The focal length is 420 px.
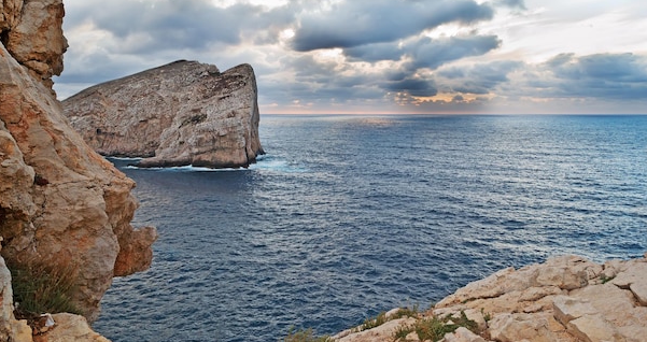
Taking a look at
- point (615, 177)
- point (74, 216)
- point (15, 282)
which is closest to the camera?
point (15, 282)

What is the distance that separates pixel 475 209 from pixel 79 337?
47.8 metres

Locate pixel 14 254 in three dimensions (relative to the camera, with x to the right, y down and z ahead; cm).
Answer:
(-786, 212, 1072)

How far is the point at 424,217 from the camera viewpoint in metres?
47.1

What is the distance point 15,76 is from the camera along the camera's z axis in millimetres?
12425

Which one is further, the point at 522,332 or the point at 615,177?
the point at 615,177

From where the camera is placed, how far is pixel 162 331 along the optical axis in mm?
23817

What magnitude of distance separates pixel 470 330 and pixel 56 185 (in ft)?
42.8

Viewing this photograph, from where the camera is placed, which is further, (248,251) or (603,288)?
(248,251)

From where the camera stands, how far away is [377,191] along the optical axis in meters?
60.7

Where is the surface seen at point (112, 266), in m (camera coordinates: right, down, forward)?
(-6.82, 3.08, 13.62)

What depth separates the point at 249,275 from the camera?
3176 cm

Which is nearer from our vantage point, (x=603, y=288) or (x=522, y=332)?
(x=522, y=332)

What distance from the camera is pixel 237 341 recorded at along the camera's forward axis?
23.3 metres

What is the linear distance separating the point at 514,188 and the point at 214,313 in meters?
50.9

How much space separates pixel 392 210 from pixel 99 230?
39.9 metres

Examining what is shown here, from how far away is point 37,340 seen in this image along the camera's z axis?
849 centimetres

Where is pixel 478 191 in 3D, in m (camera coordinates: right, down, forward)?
(22.01, 2.98, 60.11)

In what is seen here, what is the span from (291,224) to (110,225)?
103ft

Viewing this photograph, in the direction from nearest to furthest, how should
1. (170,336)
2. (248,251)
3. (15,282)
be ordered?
1. (15,282)
2. (170,336)
3. (248,251)

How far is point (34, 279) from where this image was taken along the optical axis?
10660mm

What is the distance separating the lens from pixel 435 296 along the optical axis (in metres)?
28.9

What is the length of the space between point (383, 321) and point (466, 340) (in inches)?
212
